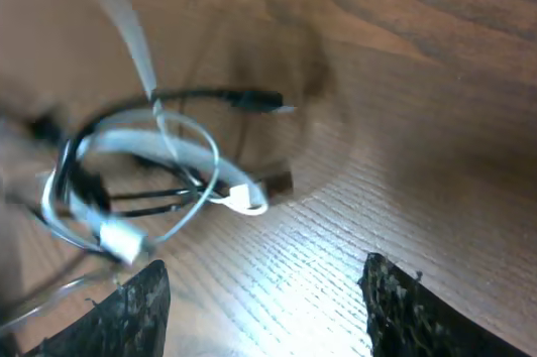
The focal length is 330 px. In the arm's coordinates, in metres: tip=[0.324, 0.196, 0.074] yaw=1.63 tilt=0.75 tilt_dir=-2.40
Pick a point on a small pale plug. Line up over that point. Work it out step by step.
Small pale plug: at (245, 200)
Spot straight below the gripper: (340, 262)
Gap right in the picture ≈ -0.056 m
Gap up in the picture ≈ 0.032 m
Picture right, in the arm's axes = (cos(yaw), sin(yaw)) = (cos(1.63), sin(1.63)) = (-0.059, 0.998)
Picture up, in the arm's axes = (-sin(yaw), cos(yaw)) = (-0.998, -0.059)
Move = gap right * picture right + gap up * picture up = -0.056 * (-0.059, 0.998) + 0.032 * (-0.998, -0.059) = (-0.029, -0.058) m
Target = tip + move = (0.324, 0.196) + (-0.029, -0.058) = (0.295, 0.138) m
Length of the move = sqrt((-0.029)^2 + (-0.058)^2) = 0.065 m
Already lined up (within 0.02 m)? 0.065 >= 0.02, so no
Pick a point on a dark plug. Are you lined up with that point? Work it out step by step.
Dark plug: at (261, 100)
Spot straight below the gripper: (340, 262)
Gap right in the picture ≈ -0.044 m
Gap up in the picture ≈ 0.091 m
Picture right, in the arm's axes = (cos(yaw), sin(yaw)) = (cos(1.63), sin(1.63)) = (-0.059, 0.998)
Picture up, in the arm's axes = (-sin(yaw), cos(yaw)) = (-0.998, -0.059)
Move = gap right * picture right + gap up * picture up = -0.044 * (-0.059, 0.998) + 0.091 * (-0.998, -0.059) = (-0.088, -0.049) m
Target = tip + move = (0.324, 0.196) + (-0.088, -0.049) = (0.236, 0.147) m
Length of the move = sqrt((-0.088)^2 + (-0.049)^2) = 0.101 m
Lined up (within 0.02 m)? 0.101 >= 0.02, so no
